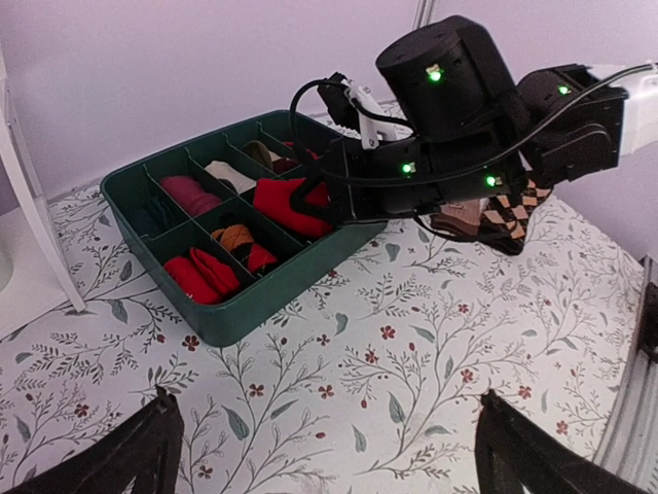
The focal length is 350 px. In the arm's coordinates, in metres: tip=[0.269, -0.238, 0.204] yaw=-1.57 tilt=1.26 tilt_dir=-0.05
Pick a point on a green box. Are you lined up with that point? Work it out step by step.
Green box: at (278, 293)
Going straight down, the gripper lands at: (288, 488)
Error right in the image ≈ -0.021 m
Error up in the image ≈ 0.165 m
Image right, in the arm's axes = (cos(yaw), sin(yaw)) = (cos(-1.57), sin(-1.57)) = (0.001, -1.000)
Image up, in the arm's axes = (-sin(yaw), cos(yaw)) = (1.000, 0.001)
Move = error right × image right + error up × image up = -0.021 × (0.001, -1.000) + 0.165 × (1.000, 0.001) = (0.165, 0.021) m
Target = tip + move = (0.269, -0.238) + (0.165, 0.021) = (0.434, -0.217) m
Distance to move = √(0.165² + 0.021²) = 0.166 m
Lined up (within 0.02 m)? 0.166 ≥ 0.02, so no
